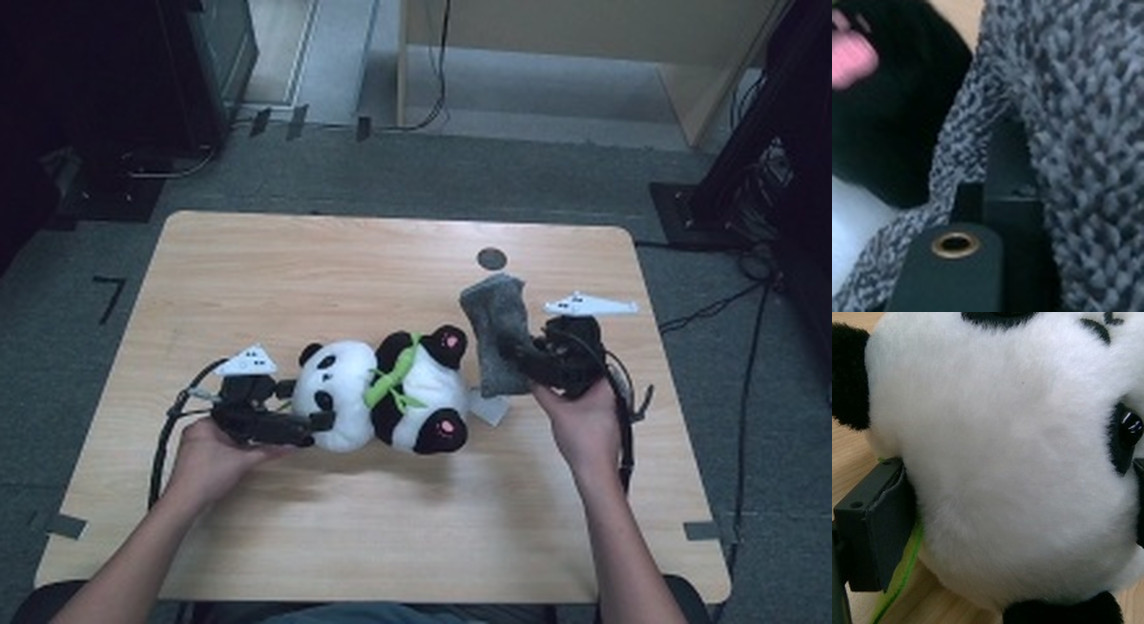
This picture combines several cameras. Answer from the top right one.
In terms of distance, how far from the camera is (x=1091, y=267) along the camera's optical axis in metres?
0.076

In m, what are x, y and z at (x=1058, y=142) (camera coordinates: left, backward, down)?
(-0.009, -0.077, -0.002)

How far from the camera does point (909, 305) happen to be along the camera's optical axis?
64 mm

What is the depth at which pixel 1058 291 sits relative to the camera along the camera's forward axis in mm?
81

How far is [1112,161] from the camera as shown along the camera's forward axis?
7.4 centimetres

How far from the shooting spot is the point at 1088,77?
2.94 inches

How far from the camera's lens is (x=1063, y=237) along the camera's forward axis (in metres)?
0.077

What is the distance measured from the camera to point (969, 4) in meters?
0.318

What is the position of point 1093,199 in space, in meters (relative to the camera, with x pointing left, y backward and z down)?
(-0.014, -0.075, 0.005)

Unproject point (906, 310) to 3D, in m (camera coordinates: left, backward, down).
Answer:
(0.008, -0.063, 0.016)

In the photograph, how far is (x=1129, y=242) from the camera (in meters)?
0.075

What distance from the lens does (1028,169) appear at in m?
0.085
